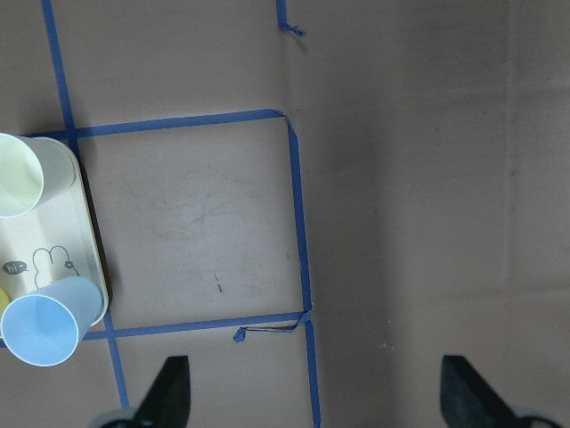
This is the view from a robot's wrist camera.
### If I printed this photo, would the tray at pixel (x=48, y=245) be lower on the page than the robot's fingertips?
No.

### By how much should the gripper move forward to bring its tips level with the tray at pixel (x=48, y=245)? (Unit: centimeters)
The tray at pixel (x=48, y=245): 31.3 cm.

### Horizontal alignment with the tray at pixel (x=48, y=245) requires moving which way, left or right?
left

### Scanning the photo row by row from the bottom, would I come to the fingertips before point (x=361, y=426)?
No.

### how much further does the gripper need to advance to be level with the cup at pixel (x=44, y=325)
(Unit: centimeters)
28.4 cm in the pointing direction.

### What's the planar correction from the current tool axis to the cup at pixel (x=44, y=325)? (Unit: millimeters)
Go 282 mm left and 96 mm down.

